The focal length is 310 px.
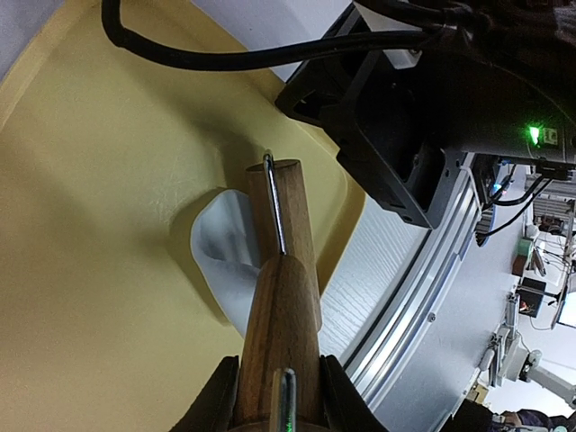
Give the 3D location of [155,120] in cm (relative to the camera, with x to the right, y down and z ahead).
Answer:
(-6.3, -4.5, 14.0)

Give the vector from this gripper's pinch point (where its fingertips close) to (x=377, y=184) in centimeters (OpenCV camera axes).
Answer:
(3.2, -6.1, 0.4)

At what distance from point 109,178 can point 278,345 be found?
0.110 m

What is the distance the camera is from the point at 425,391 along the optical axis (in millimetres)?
369

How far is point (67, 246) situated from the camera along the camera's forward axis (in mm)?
123

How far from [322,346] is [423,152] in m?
0.193

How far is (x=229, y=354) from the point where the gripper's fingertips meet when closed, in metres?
0.104

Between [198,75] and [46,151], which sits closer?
[46,151]

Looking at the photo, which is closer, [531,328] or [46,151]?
[46,151]

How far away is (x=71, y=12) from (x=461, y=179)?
0.394 meters

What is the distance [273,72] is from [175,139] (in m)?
0.072

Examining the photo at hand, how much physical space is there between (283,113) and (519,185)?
612 millimetres

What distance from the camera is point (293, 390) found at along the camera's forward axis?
63mm

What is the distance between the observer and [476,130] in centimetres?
8.0

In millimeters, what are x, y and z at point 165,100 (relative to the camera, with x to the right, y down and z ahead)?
(-58, -56, 141)

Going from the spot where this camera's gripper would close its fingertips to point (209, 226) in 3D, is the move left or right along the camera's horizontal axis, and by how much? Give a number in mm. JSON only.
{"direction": "left", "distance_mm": 38}

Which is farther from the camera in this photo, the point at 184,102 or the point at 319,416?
the point at 184,102

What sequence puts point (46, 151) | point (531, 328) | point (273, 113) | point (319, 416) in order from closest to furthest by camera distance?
1. point (319, 416)
2. point (46, 151)
3. point (273, 113)
4. point (531, 328)

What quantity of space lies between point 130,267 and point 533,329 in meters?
3.839

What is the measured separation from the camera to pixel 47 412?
0.116m

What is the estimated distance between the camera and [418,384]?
346mm

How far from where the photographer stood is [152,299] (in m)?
0.151

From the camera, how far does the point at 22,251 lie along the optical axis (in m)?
0.109

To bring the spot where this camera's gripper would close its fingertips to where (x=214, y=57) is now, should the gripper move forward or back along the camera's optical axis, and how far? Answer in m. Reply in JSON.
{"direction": "back", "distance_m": 0.026}

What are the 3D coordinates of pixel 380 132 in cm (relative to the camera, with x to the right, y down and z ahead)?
(2.8, -2.2, 8.1)

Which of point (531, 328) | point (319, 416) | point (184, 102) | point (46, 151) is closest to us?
point (319, 416)

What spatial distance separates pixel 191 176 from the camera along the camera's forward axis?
15.5cm
